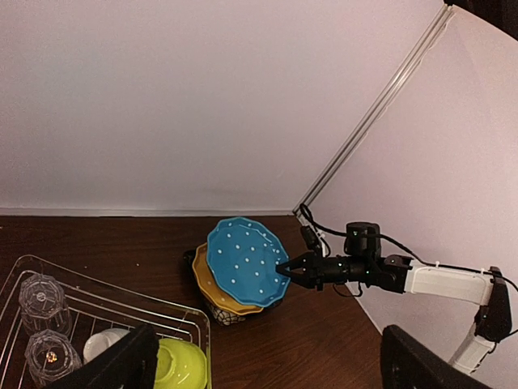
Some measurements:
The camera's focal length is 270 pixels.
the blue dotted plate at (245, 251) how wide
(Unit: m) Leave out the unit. 0.193
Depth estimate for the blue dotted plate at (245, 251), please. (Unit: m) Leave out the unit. 0.564
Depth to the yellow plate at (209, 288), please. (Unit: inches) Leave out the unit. 20.0
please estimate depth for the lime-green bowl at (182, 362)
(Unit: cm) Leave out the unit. 31.5
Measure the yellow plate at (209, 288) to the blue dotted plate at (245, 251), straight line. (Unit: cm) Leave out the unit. 10.9
